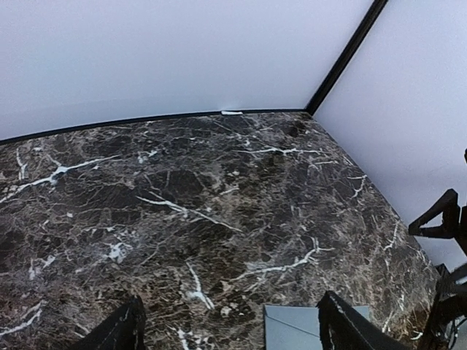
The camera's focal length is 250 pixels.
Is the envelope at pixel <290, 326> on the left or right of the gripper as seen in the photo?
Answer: Right.
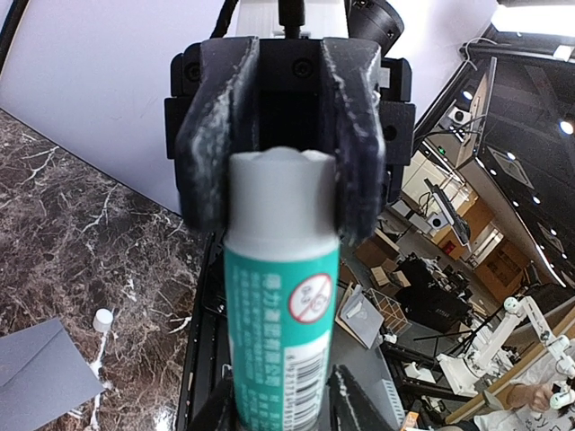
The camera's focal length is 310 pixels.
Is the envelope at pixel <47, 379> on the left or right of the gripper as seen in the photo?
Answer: Left.
